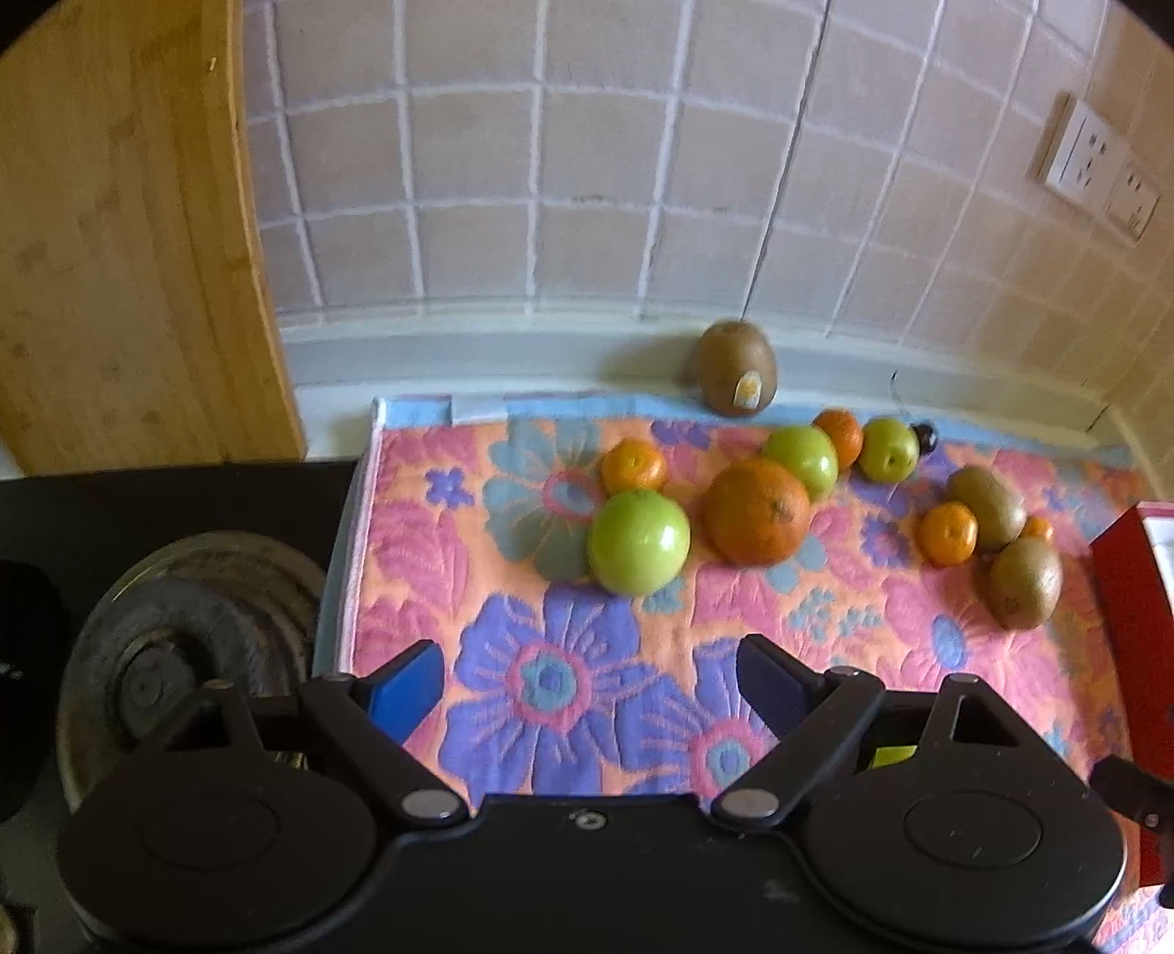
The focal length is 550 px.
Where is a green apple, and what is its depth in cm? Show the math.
Pixel: (637, 538)
Edge pixels: (638, 489), (638, 596)
Apparent size = 596 − 489 = 107 px
Actual size ≈ 5.2 cm
Depth = focal length × actual size / apparent size = 550 × 5.2 / 107 = 26.7 cm
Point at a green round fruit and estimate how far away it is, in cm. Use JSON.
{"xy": [890, 452], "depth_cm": 32.5}
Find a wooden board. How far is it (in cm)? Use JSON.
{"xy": [140, 349], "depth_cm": 23.8}
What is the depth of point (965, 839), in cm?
4.3
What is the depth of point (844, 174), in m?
0.274
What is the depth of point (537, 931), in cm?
4.0
